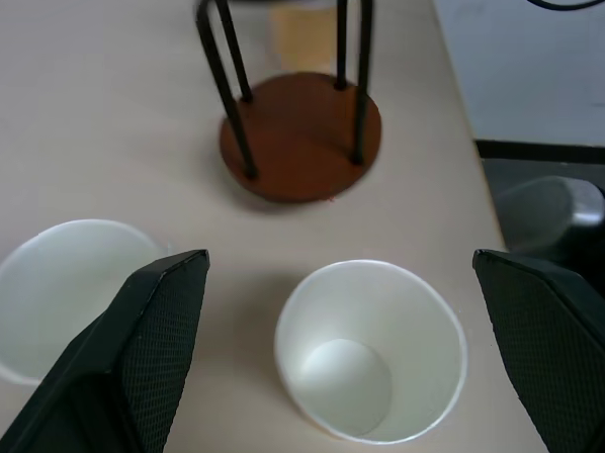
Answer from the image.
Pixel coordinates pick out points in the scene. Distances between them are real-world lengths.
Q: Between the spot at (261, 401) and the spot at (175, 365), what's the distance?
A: approx. 16.0 cm
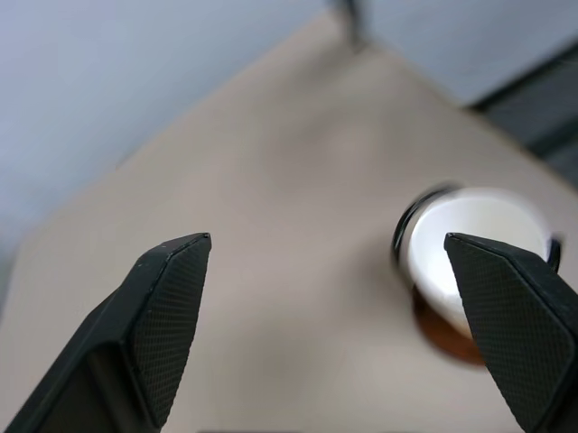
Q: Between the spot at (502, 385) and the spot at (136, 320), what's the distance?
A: approx. 7.7 cm
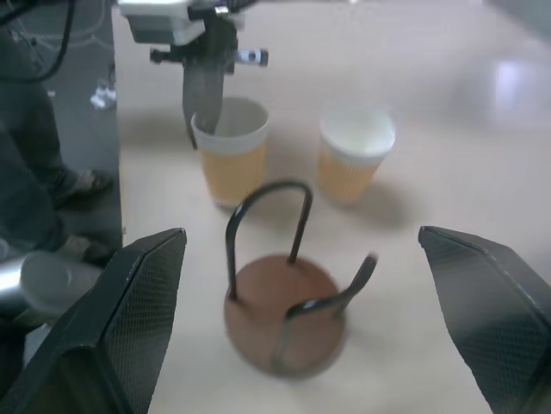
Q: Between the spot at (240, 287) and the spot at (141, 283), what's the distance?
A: approx. 23.7 cm
